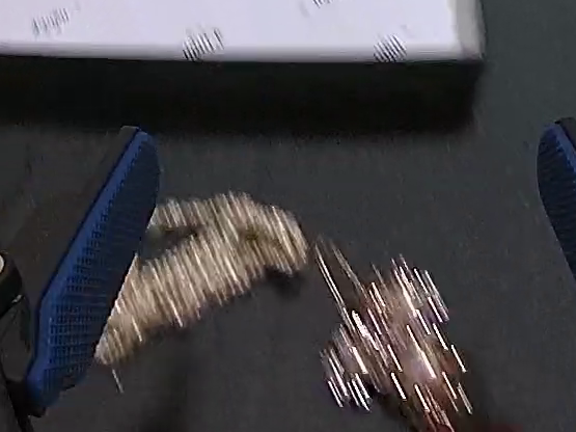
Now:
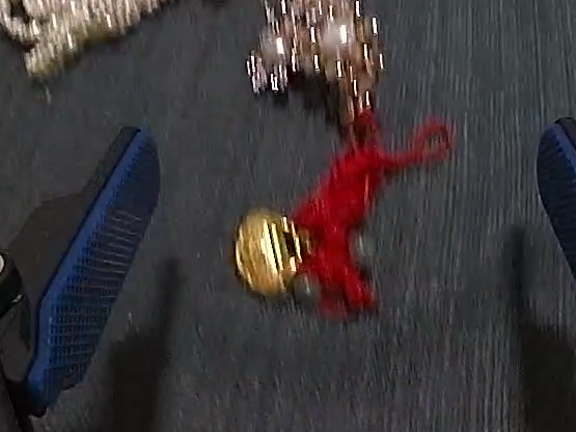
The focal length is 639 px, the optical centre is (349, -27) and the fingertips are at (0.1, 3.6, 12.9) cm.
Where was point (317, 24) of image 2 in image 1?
[397, 346]
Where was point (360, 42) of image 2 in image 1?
[444, 376]
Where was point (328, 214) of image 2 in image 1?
out of view
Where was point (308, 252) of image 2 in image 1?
out of view
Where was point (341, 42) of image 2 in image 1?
[426, 374]
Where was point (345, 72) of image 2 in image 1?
[429, 403]
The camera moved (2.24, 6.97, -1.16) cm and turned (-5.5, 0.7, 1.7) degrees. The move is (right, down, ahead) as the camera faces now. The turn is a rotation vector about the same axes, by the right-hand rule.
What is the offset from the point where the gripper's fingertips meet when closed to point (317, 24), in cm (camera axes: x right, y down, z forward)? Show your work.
Match in image 1: (397, 346)
Lens distortion: too large to triangulate
Depth by eye: about 16.6 cm
Right of the camera = (x - centre x) * depth / focal length = (317 - 349) * 16.6 / 639 = -0.8 cm
Down from the camera = (y - centre y) * depth / focal length = (24 - (-27)) * 16.6 / 639 = 1.3 cm
Offset = (right, down, depth) - fingertips = (-0.8, 1.3, 16.6) - (0.1, 3.6, 12.9) = (-0.9, -2.3, 3.7) cm
Would the fingertips close on that exact spot? no
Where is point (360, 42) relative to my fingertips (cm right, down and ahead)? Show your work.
Match in image 1: (444, 376)
Lens distortion: too large to triangulate
Depth by eye: about 15.6 cm
Right of the camera = (x - centre x) * depth / focal length = (360 - 349) * 15.6 / 639 = 0.3 cm
Down from the camera = (y - centre y) * depth / focal length = (42 - (-27)) * 15.6 / 639 = 1.7 cm
Offset = (right, down, depth) - fingertips = (0.3, 1.7, 15.6) - (0.1, 3.6, 12.9) = (0.2, -1.9, 2.7) cm
Would the fingertips close on that exact spot? no
